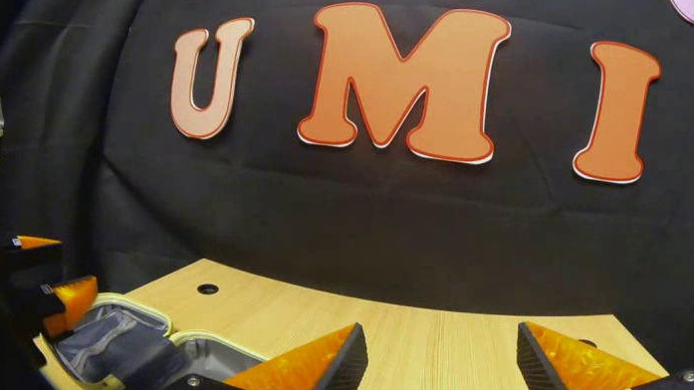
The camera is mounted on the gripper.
d_depth(the spot at (618, 253), the spot at (560, 46)) (mm): 61
the spot at (342, 29) depth (from camera) (mm): 521
the spot at (522, 287) distance from lens (mm): 565
distance camera to the spot at (259, 68) (mm): 596
the spot at (512, 104) z-depth (mm): 460
